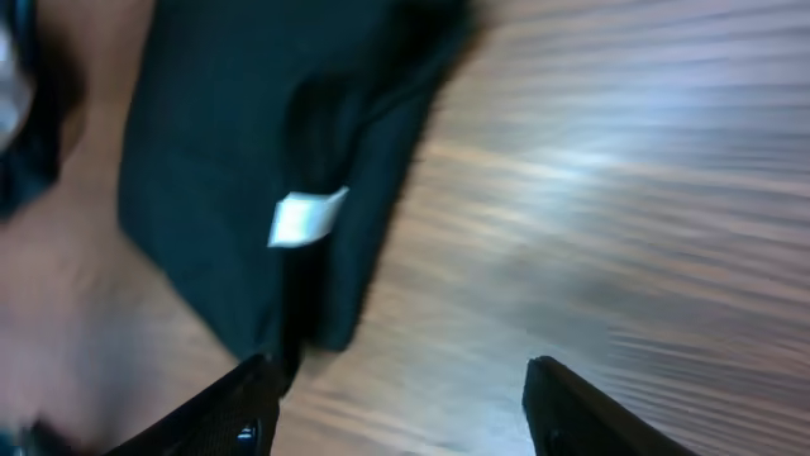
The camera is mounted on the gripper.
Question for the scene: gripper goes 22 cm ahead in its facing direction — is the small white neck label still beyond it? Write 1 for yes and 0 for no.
0

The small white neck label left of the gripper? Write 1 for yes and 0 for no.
1

